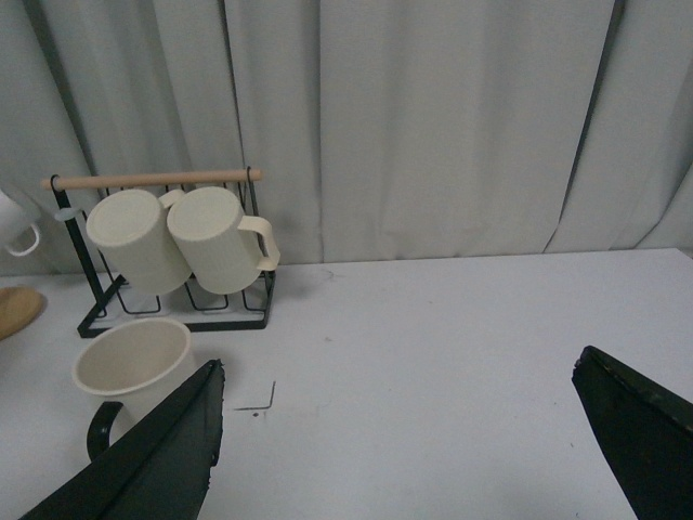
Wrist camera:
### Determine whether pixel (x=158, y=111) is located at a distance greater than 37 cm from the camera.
yes

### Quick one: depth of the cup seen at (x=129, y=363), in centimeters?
roughly 40.7 cm

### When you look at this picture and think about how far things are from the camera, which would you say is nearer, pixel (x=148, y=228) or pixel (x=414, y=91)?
pixel (x=148, y=228)

